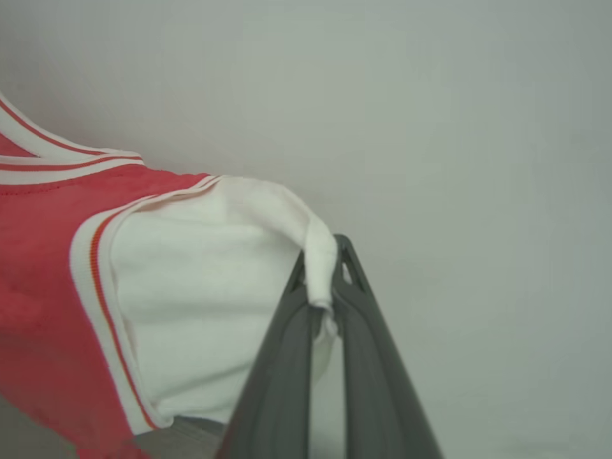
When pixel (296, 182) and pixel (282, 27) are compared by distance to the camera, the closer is pixel (282, 27).
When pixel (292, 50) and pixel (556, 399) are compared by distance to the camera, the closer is pixel (292, 50).
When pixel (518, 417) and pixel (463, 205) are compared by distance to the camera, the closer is pixel (463, 205).
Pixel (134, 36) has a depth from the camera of 253 millimetres.
